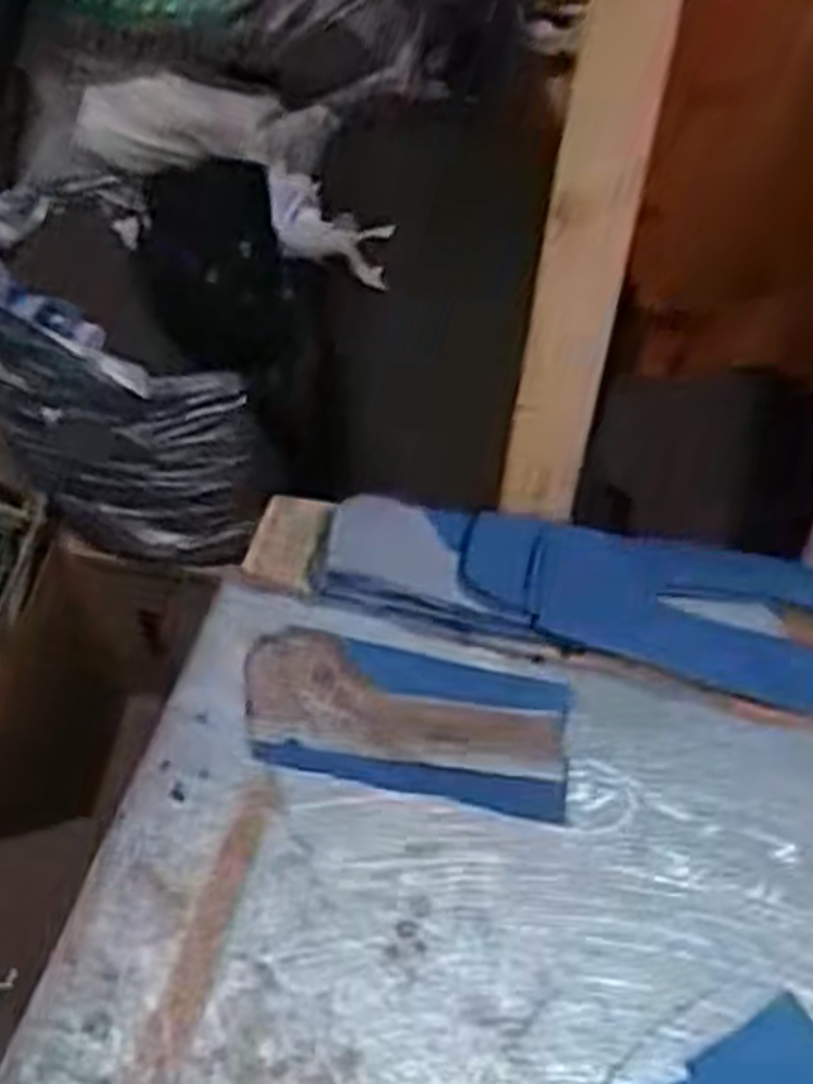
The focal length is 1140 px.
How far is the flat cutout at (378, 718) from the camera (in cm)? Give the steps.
Edge pixels: (242, 680), (565, 728)
Physical size ~ 14.7 cm
Size in the image = sqrt((565 - 242)**2 + (728 - 680)**2) = 327 px
Distance = focal length * physical size / size in the image = 1140 * 14.7 / 327 = 51.2 cm
